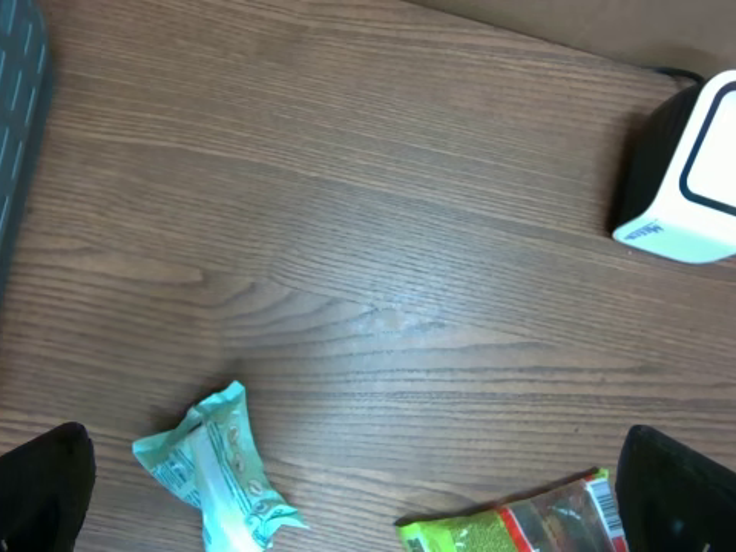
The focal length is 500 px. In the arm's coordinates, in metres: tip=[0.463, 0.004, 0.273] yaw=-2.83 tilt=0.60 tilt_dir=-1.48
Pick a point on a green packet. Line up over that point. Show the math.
Green packet: at (201, 459)
Where the gripper would land: (291, 370)
Error right in the image ≈ -0.056 m
Error up in the image ≈ -0.053 m
Image right, in the arm's axes = (cos(yaw), sin(yaw)) = (cos(-2.83), sin(-2.83)) = (-0.952, -0.307)
Image up, in the arm's axes = (-sin(yaw), cos(yaw)) = (0.307, -0.952)
Move = error right × image right + error up × image up = -0.056 × (-0.952, -0.307) + (-0.053) × (0.307, -0.952) = (0.037, 0.068) m
New position = tip + move = (0.463, 0.004) + (0.037, 0.068) = (0.500, 0.072) m
Distance to move = √(0.037² + 0.068²) = 0.077 m
Already lined up (within 0.02 m)? 0.077 ≥ 0.02, so no
